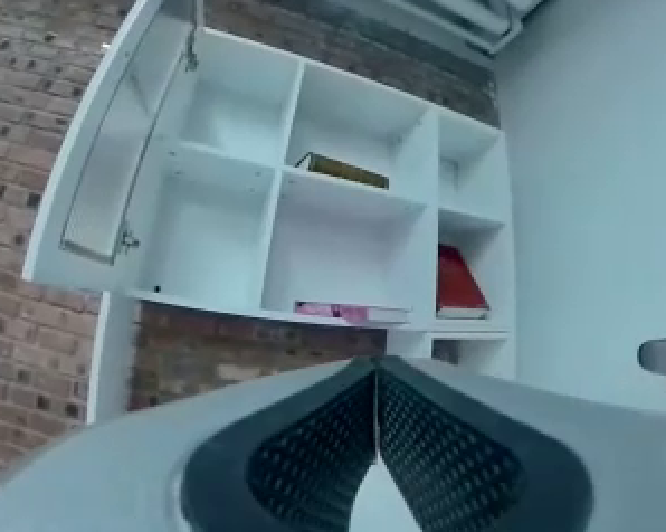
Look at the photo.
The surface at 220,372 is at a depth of 37 inches.
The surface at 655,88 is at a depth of 27 inches.
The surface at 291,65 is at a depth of 31 inches.
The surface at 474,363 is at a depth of 40 inches.
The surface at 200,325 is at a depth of 37 inches.
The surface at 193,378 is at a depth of 36 inches.
